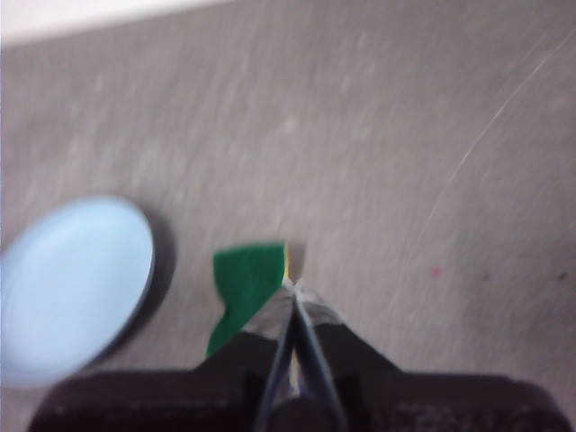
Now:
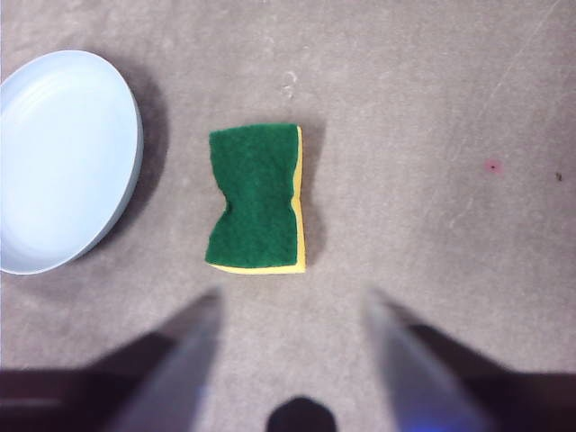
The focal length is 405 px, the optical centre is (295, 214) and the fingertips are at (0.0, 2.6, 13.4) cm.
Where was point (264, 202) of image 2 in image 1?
[257, 304]
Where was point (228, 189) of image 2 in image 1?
[226, 298]
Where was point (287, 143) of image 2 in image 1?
[276, 259]
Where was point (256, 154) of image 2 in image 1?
[251, 270]
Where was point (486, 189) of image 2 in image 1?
[433, 289]
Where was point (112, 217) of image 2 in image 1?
[119, 329]
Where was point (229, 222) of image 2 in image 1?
[228, 322]
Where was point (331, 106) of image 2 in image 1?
[309, 234]
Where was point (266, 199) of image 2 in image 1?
[259, 302]
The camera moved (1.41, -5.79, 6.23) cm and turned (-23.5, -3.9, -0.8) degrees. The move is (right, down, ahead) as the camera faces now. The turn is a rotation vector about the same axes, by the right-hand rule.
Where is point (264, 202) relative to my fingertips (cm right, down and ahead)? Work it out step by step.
Same point in image 1: (257, 304)
Lens distortion: small
Without the rotation = (257, 304) rotated by (23.5, 3.9, 0.8) degrees = (285, 135)
Parallax in y = 135 - 202 = -67 px
Pixels from centre = 135 - 214 = -79 px
Depth = (focal length * move down - pixels from centre * move ahead) / parallax = (405 * (-5.79) - (-79) * 6.23) / (-67) = (-2344.95 - (-492.17)) / (-67) = -1852.78 / (-67) = 27.7 cm
Right of the camera = (x - centre x) * depth / focal length = (264 - 295) * 27.7 / 405 = -2.1 cm
Down from the camera = (y - centre y) * depth / focal length = (202 - 214) * 27.7 / 405 = -0.8 cm
Offset = (right, down, depth) - fingertips = (-2.1, -0.8, 27.7) - (0.0, 2.6, 13.4) = (-2.1, -3.4, 14.3) cm
Would the fingertips close on that exact spot? no
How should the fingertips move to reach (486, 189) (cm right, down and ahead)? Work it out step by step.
Same point in image 1: (433, 289)
Lens distortion: small
Without the rotation = (433, 289) rotated by (23.5, 3.9, 0.8) degrees = (466, 122)
Parallax in y = 122 - 189 = -67 px
Pixels from centre = 122 - 214 = -92 px
Depth = (focal length * move down - pixels from centre * move ahead) / parallax = (405 * (-5.79) - (-92) * 6.23) / (-67) = (-2344.95 - (-573.16)) / (-67) = -1771.79 / (-67) = 26.4 cm
Right of the camera = (x - centre x) * depth / focal length = (486 - 295) * 26.4 / 405 = 12.5 cm
Down from the camera = (y - centre y) * depth / focal length = (189 - 214) * 26.4 / 405 = -1.6 cm
Offset = (right, down, depth) - fingertips = (12.5, -1.6, 26.4) - (0.0, 2.6, 13.4) = (12.5, -4.2, 13.0) cm
Would the fingertips close on that exact spot? no
